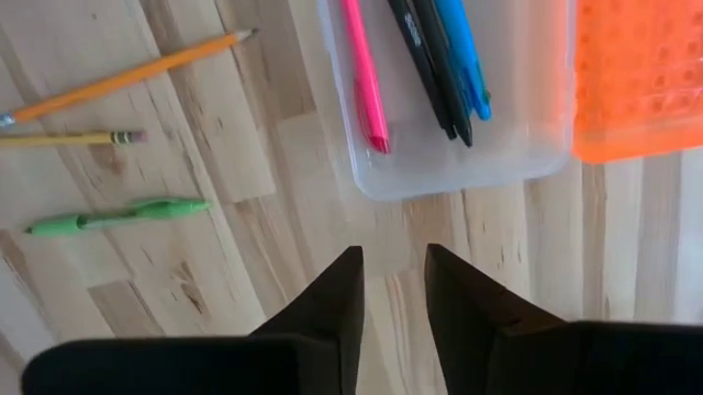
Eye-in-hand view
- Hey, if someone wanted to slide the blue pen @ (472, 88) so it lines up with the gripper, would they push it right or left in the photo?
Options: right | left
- left
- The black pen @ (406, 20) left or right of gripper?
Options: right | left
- right
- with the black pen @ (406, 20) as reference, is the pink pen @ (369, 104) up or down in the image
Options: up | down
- down
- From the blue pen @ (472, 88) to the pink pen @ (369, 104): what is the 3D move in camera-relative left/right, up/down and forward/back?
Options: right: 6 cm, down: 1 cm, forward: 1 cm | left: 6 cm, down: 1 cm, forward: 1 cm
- left: 6 cm, down: 1 cm, forward: 1 cm
